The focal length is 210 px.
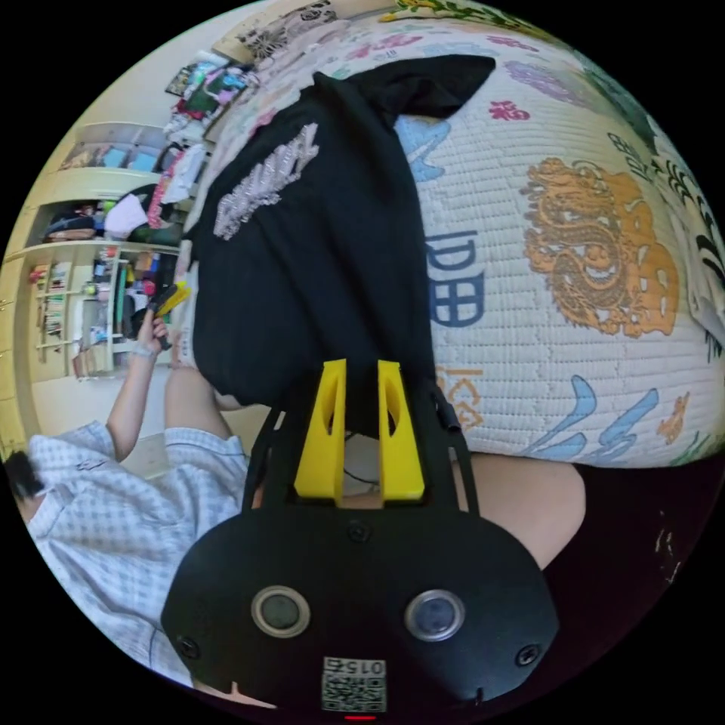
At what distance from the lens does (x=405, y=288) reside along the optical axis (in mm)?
158

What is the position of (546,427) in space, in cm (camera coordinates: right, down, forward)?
(13.2, 4.1, 11.2)

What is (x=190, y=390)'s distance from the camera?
0.419 m

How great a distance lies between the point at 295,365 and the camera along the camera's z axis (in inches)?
9.48

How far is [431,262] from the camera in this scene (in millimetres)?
147

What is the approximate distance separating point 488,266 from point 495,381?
8.1cm

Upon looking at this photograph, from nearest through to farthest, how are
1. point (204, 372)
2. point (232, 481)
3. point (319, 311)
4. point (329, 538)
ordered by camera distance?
point (329, 538) → point (319, 311) → point (232, 481) → point (204, 372)

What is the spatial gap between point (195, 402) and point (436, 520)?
0.539 metres

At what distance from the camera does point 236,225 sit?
29.2 cm

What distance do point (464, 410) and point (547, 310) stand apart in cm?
9.3

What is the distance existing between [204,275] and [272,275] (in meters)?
0.285

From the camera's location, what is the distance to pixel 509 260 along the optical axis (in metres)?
0.116

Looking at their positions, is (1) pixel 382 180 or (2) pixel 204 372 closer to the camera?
(1) pixel 382 180

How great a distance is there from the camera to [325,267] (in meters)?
0.196

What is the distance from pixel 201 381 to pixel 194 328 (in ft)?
0.435

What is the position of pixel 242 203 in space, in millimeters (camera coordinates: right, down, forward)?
(-212, -301, 283)

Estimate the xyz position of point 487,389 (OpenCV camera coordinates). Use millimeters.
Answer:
(91, 14, 134)

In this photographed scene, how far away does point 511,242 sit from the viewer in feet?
0.367

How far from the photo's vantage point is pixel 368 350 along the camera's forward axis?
0.602 feet

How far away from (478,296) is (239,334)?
0.314 m

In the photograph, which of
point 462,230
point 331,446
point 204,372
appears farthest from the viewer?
point 204,372

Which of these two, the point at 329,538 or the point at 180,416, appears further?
the point at 180,416

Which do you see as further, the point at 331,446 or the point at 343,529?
the point at 331,446
